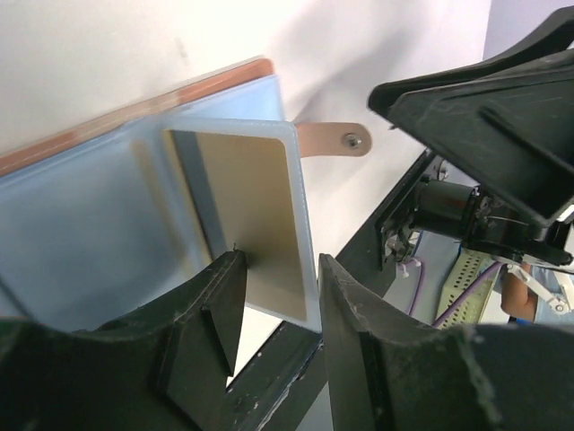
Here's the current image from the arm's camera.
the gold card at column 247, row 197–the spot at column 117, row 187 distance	4.7 cm
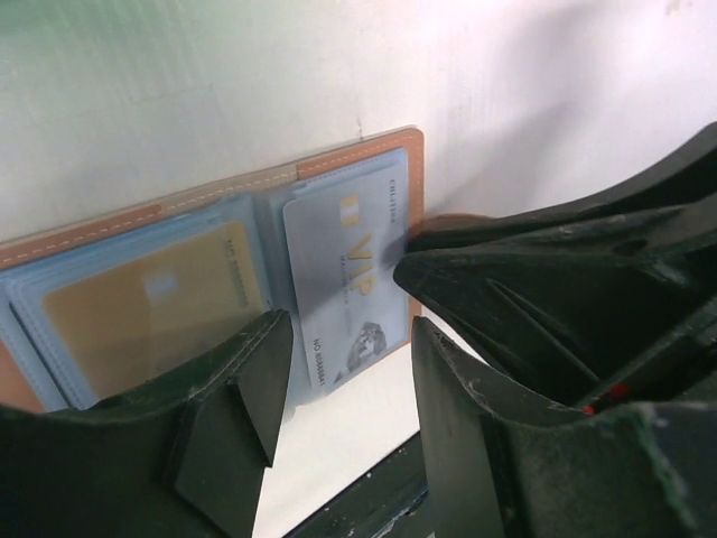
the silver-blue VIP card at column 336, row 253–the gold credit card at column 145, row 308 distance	6.7 cm
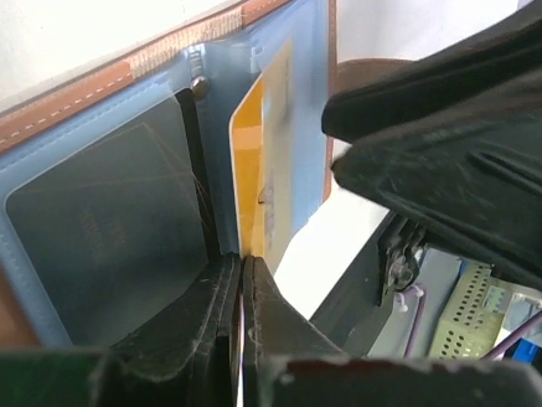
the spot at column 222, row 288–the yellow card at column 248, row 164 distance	4.4 cm
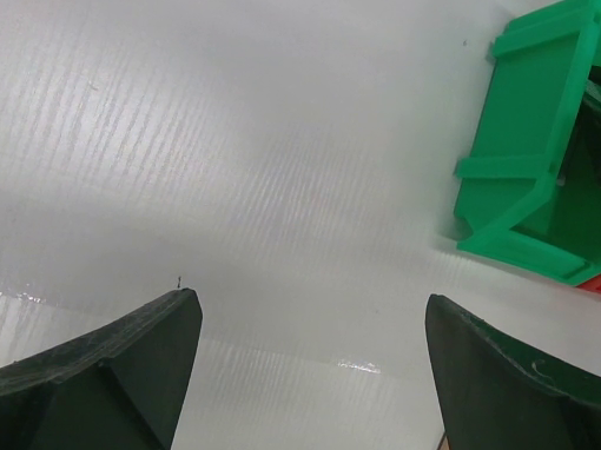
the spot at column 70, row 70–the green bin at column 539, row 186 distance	25.0 cm
